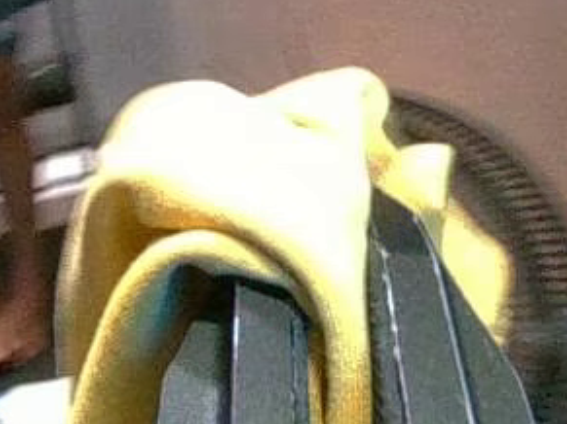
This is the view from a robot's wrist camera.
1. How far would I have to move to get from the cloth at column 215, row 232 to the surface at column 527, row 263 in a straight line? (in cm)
Estimated: 52.6 cm.
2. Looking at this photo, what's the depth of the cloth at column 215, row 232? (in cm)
Roughly 8.1 cm from the viewpoint.
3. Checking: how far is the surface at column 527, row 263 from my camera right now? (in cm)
Close to 57.6 cm.
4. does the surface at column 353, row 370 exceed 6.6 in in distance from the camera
No
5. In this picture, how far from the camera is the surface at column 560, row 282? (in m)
The depth is 0.574 m.
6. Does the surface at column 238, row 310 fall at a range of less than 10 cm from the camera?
Yes
